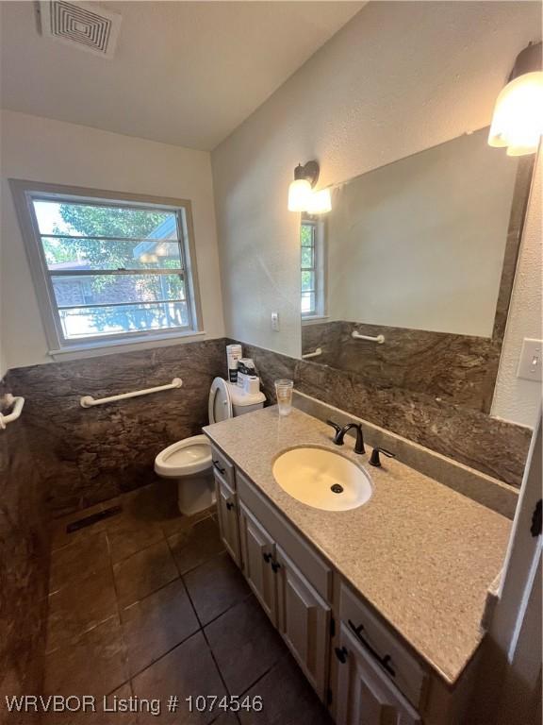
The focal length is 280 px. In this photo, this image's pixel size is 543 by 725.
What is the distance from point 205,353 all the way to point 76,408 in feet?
3.11

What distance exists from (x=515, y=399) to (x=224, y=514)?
134 cm

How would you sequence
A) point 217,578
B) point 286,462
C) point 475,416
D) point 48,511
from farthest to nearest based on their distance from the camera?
1. point 48,511
2. point 217,578
3. point 286,462
4. point 475,416

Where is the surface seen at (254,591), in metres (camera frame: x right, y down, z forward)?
(-0.08, 1.10, 1.36)

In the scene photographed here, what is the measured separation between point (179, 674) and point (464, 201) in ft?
6.80

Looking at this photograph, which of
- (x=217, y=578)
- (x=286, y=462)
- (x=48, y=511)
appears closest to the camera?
(x=286, y=462)

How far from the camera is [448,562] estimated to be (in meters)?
0.74

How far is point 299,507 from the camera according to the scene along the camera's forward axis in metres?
0.94

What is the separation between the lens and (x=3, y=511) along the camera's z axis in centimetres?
113

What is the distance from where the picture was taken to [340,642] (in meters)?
0.83

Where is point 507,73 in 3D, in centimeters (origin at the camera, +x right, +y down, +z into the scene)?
(62, -76, 74)

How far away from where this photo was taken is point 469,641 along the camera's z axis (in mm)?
573

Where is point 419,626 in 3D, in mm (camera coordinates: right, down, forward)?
(315, 563, 602)

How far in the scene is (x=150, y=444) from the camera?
221cm

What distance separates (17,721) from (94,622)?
1.55 feet

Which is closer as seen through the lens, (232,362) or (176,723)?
(176,723)

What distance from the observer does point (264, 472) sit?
111 centimetres

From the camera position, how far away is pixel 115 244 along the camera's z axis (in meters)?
1.96

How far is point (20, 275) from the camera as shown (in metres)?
1.61

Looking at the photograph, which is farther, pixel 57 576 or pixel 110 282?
pixel 110 282

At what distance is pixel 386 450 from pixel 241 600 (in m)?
1.09

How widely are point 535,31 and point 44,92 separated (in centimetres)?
191

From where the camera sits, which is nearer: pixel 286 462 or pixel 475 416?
pixel 475 416
